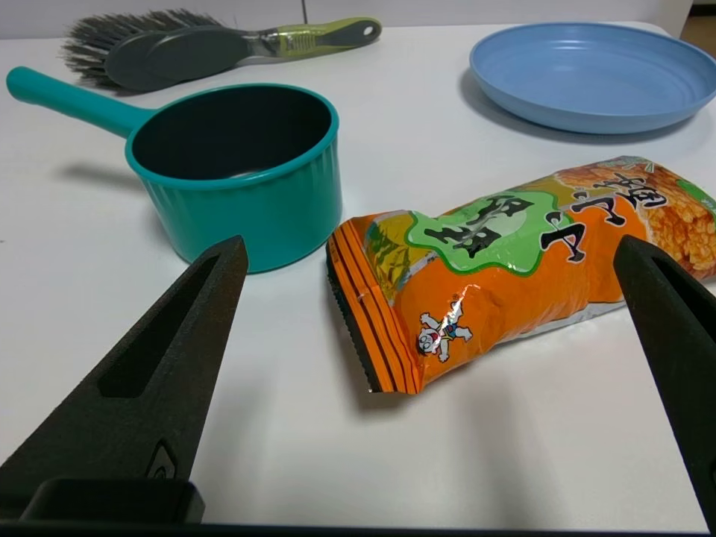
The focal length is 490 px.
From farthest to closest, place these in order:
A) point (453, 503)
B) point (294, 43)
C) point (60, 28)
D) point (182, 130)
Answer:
point (60, 28) > point (294, 43) > point (182, 130) > point (453, 503)

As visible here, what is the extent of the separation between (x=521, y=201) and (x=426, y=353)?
8.6 cm

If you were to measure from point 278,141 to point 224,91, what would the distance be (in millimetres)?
44

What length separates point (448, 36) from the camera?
1.746 feet

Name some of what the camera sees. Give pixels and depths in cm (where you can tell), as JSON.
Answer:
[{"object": "small teal saucepan", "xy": [241, 172]}, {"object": "blue plate", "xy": [596, 74], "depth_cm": 42.9}, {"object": "orange snack bag", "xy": [540, 245], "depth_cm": 19.1}]

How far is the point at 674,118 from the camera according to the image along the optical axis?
329 millimetres

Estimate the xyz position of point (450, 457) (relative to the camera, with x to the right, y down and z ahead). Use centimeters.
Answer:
(3.7, 7.4, 18.7)

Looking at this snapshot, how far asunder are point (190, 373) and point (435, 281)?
117 millimetres

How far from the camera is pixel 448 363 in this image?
180mm

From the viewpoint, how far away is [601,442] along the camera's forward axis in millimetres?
185

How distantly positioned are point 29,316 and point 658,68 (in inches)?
19.96

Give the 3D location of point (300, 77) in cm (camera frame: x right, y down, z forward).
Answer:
(-5.5, -18.5, 47.3)

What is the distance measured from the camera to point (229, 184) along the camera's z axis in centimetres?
22.6

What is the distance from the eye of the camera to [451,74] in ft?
1.501

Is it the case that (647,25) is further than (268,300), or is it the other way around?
(647,25)

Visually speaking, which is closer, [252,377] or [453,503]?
[453,503]

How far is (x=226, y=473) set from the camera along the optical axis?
191 millimetres

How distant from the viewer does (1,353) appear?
24.6 centimetres
